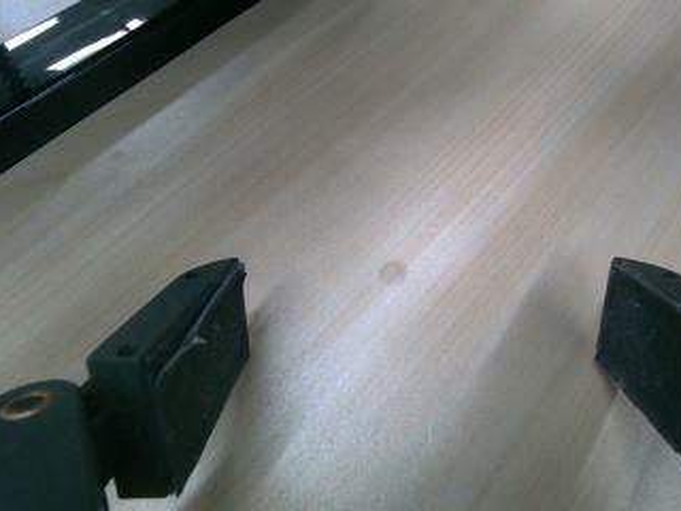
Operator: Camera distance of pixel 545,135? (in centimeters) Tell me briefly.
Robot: That's 12.9 centimeters.
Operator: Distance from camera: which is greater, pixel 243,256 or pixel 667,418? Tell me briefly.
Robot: Probably pixel 243,256.
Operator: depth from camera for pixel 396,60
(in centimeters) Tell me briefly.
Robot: Its depth is about 14.7 centimeters.
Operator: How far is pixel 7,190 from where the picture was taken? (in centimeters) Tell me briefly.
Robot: I'd say 13.0 centimeters.
